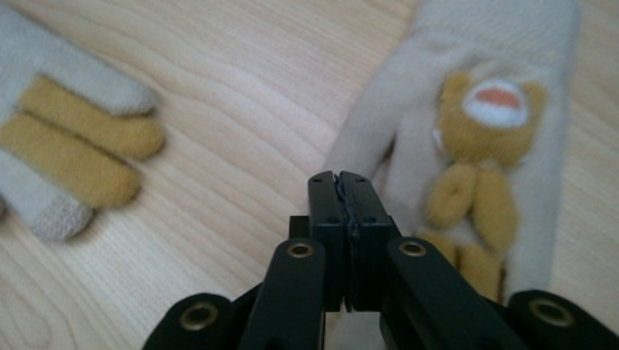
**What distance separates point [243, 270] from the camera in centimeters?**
13.1 cm, roughly.

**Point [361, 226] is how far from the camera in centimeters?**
Close to 7.2 cm.

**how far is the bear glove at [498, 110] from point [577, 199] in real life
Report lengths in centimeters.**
Straight line: 6.2 cm.

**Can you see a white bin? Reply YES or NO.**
NO

